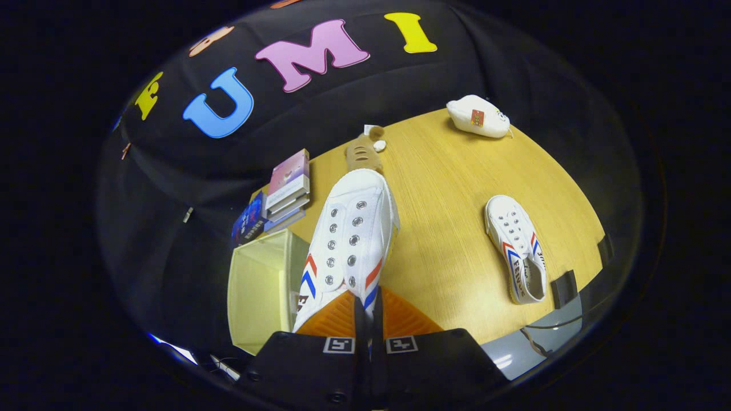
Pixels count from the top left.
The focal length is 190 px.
[request] Give me the depth of pixel (420, 182). No need to be exact.
[reply] ~47 centimetres
[request] Give me the direct distance from pixel (420, 182) to pixel (302, 92). No need to be exact.
[reply] ~58 centimetres
[request] please estimate depth for pixel (302, 92)
No need to be exact.
[reply] ~53 centimetres
[request] Which has the larger depth value, pixel (317, 209) or pixel (437, 196)?
[reply] pixel (317, 209)
[request] Let me check the distance from pixel (446, 193) to pixel (317, 209). No need to be exact.
[reply] ~38 centimetres
[request] For this image, determine the depth of pixel (446, 193). No need to be exact.
[reply] ~41 centimetres
[request] From where this photo was taken, how far away is pixel (238, 120)? No need to be exact.
[reply] ~53 centimetres
